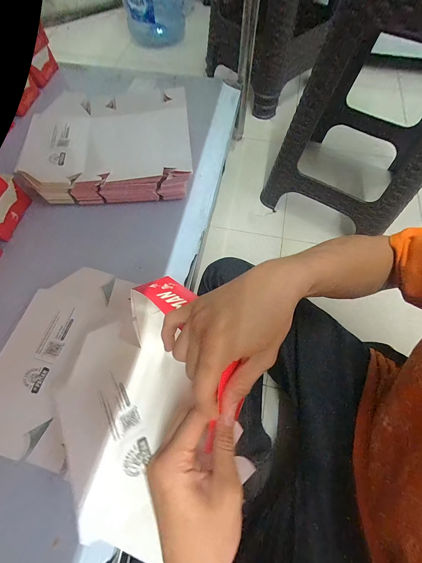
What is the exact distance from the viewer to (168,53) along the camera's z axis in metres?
1.094

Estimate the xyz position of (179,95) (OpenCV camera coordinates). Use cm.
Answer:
(-7.4, -44.1, 58.2)

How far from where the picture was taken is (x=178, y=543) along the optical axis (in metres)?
0.172

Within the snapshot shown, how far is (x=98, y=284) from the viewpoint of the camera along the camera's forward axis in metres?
0.442

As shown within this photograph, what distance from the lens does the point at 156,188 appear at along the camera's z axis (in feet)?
1.602

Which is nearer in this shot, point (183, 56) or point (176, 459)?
point (176, 459)

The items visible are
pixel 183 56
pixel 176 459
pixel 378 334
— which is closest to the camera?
pixel 176 459

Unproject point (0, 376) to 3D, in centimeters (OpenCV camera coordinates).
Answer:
(-32.5, 14.6, 37.9)

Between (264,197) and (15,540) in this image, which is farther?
(264,197)

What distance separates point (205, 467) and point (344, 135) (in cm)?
94.1

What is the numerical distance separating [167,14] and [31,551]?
1679mm

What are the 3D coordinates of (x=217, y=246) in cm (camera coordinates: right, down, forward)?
(2.0, -10.5, 74.2)

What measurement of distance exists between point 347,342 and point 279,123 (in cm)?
83.6

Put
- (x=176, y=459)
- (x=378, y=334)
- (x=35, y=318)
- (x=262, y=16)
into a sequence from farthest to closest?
(x=262, y=16), (x=378, y=334), (x=35, y=318), (x=176, y=459)

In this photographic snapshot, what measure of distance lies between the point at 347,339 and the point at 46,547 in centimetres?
66.2

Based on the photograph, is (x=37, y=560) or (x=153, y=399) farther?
(x=37, y=560)

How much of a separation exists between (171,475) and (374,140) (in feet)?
3.173

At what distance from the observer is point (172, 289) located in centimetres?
31.4

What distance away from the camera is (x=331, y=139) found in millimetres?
797

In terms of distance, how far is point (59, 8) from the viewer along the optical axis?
3.966 feet

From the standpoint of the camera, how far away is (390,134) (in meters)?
0.732

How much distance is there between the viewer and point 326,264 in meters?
0.260

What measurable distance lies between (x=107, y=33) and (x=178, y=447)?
158.0 centimetres
